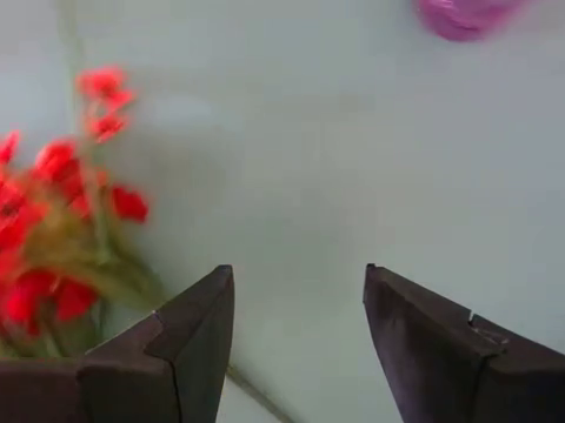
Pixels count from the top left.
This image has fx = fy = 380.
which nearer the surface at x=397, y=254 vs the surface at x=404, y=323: the surface at x=404, y=323
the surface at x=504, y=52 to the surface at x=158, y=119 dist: 0.234m
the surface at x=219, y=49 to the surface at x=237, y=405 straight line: 0.237m
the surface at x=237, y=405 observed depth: 0.253m
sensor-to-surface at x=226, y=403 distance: 0.252m
